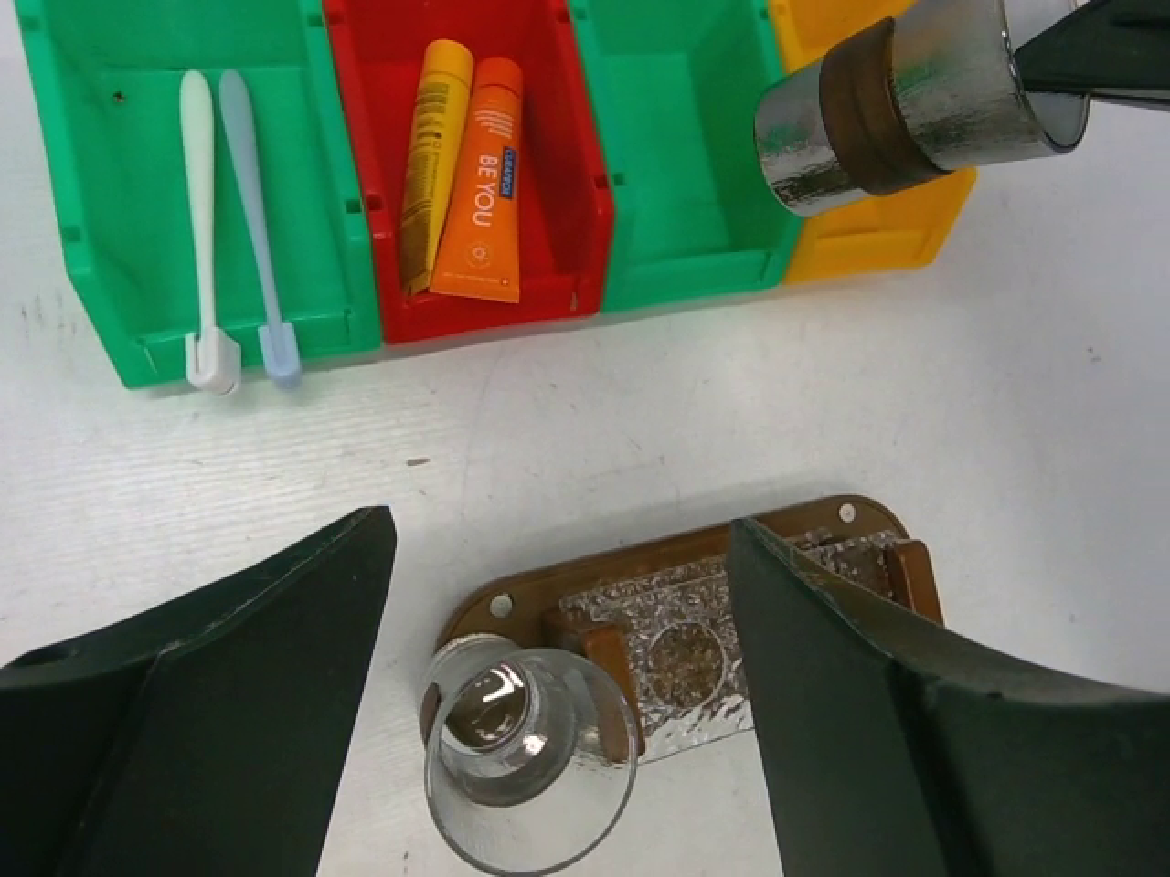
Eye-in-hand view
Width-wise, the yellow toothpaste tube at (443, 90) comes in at 0.03 metres.
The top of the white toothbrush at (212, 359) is 0.06 metres above the table.
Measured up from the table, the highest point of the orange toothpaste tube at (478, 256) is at 0.05 metres.
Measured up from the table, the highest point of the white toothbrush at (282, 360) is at 0.06 metres.
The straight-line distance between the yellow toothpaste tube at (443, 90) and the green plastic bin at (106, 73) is 0.17 metres.
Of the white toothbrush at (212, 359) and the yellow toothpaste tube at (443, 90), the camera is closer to the white toothbrush.
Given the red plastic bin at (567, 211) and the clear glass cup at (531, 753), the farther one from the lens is the red plastic bin.
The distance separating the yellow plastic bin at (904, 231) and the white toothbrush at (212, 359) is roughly 0.41 metres.
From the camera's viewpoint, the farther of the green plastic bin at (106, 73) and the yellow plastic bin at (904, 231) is the yellow plastic bin.
